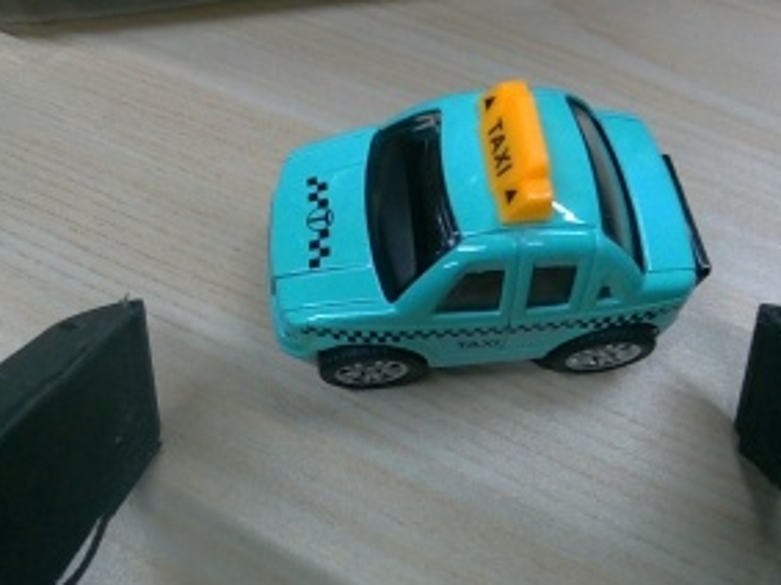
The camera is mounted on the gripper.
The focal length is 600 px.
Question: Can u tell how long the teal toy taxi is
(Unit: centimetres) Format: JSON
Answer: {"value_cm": 6.2}

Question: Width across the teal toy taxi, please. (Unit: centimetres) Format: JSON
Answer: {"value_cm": 3.9}

